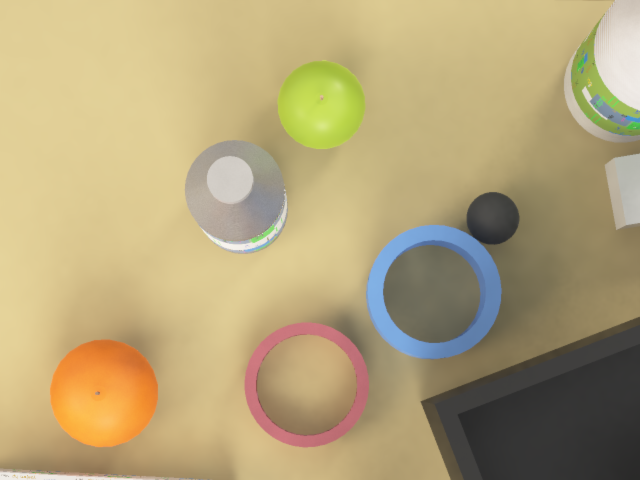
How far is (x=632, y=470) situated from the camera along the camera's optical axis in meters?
1.387

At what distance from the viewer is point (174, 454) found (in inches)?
54.76

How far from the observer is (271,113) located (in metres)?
1.411

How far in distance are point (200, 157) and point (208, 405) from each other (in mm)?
230

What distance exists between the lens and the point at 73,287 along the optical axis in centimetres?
140.1

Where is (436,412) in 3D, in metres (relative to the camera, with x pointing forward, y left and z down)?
(1.238, -0.079, 0.116)

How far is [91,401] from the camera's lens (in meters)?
1.321

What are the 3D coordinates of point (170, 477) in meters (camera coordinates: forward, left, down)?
(1.390, 0.113, 0.180)

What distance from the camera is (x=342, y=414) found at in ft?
4.571

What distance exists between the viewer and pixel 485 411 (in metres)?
1.391

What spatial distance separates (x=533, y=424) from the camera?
4.560ft

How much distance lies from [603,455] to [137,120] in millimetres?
437

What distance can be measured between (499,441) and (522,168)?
209 mm

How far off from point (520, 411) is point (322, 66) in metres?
0.300
